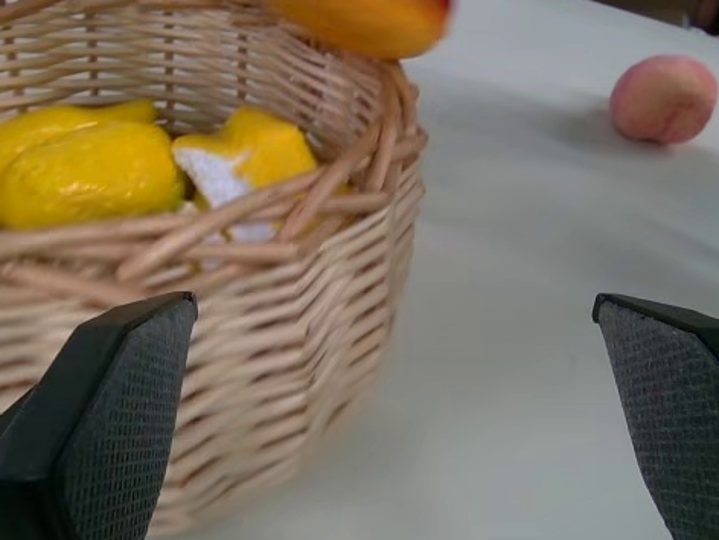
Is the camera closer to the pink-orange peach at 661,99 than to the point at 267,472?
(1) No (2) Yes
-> 1
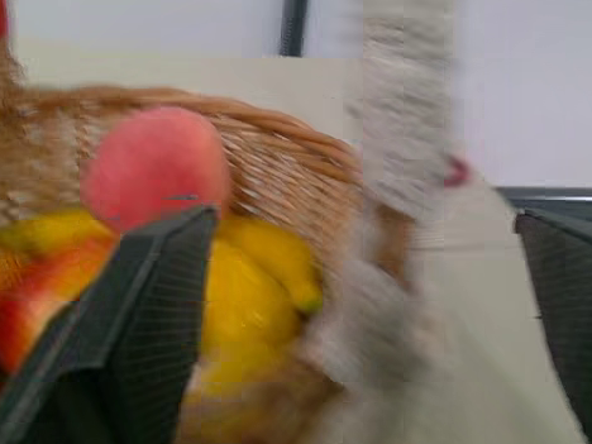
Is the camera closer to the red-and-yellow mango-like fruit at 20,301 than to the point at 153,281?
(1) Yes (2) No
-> 2
